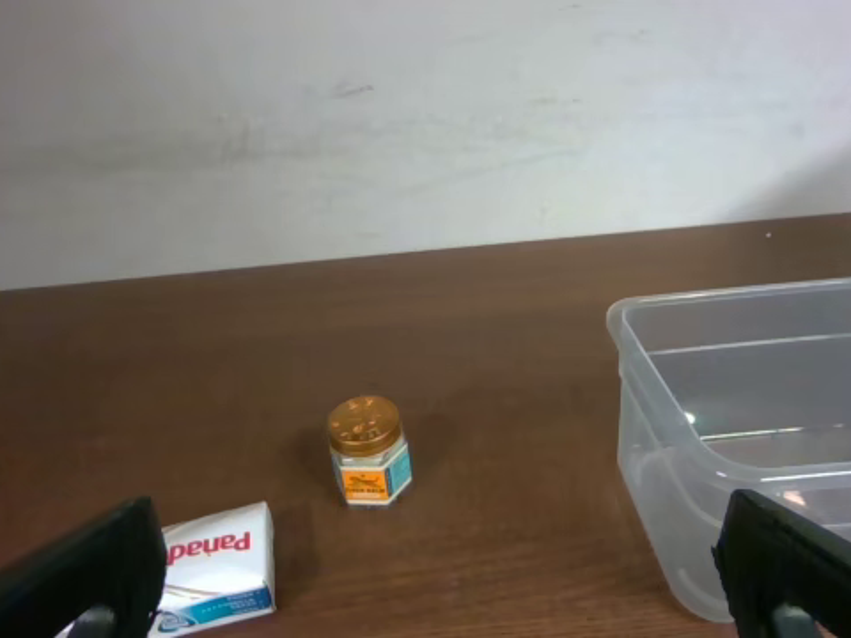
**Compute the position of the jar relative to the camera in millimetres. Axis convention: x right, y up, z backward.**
(-43, -53, -299)

